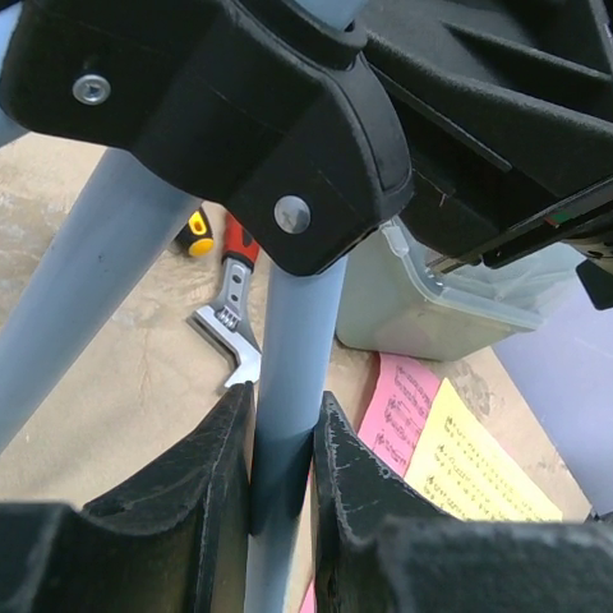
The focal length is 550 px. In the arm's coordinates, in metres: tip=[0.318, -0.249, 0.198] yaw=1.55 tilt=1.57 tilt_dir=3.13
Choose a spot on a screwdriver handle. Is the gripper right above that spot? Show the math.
Screwdriver handle: pixel (194, 239)
Where the gripper would land: (42, 574)
Offset right in the picture ≈ 0.029 m
Offset up in the picture ≈ 0.243 m
Picture right, in the arm's axes = (cos(yaw), sin(yaw)) = (cos(1.55), sin(1.55)) = (0.021, 1.000)
Picture up, in the arm's axes = (-sin(yaw), cos(yaw)) = (-1.000, 0.021)
Move = offset right · picture right + offset up · picture up = 0.029 · (0.021, 1.000) + 0.243 · (-1.000, 0.021) = (-0.242, 0.034) m
Goal = tip + move = (0.318, -0.249) + (-0.242, 0.034) = (0.076, -0.215) m
Length of the move = √((-0.242)² + 0.034²) = 0.244 m
Lined up (within 0.02 m)? 0.244 ≥ 0.02, so no
